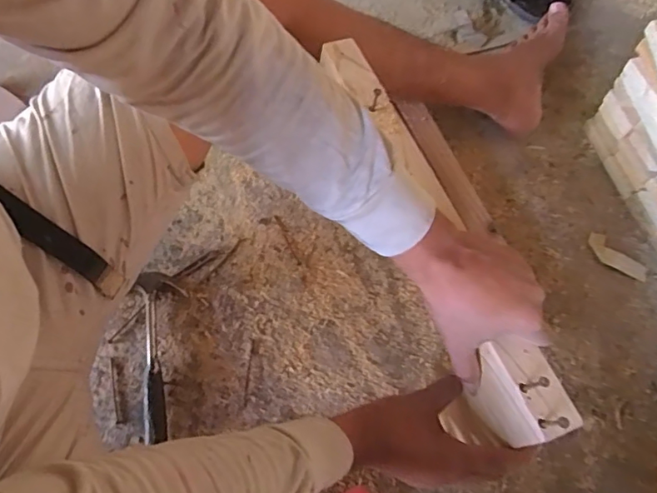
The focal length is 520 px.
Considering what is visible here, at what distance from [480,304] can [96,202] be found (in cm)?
34.0

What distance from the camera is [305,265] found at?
73.7 centimetres

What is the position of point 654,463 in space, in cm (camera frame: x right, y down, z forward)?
(37.5, 25.1, 64.0)

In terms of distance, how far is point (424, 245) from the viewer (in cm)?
41.2

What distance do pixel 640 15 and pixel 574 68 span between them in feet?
0.519

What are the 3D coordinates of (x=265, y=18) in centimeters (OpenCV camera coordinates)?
(-4.0, -14.4, 32.9)

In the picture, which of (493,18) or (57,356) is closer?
(57,356)

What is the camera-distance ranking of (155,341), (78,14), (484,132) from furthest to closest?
1. (484,132)
2. (155,341)
3. (78,14)

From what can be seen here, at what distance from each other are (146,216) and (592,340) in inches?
22.70

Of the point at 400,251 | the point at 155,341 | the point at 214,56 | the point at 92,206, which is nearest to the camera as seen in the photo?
the point at 214,56

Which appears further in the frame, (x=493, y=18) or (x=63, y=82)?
(x=493, y=18)

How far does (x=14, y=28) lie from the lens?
261 mm

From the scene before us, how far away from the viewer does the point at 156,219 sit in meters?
0.519

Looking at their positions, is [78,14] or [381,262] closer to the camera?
[78,14]

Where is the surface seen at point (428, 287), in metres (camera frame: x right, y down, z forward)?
(0.079, 0.033, 0.428)

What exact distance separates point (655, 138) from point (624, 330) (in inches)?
9.74

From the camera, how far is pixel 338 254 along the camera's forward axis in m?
0.746

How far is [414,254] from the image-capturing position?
414mm

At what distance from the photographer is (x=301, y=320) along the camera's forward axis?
0.703 meters

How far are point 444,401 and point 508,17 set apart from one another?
75.0cm

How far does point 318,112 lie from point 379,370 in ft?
1.370

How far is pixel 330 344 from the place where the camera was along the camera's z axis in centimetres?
69.1

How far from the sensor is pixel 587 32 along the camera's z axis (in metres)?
0.948
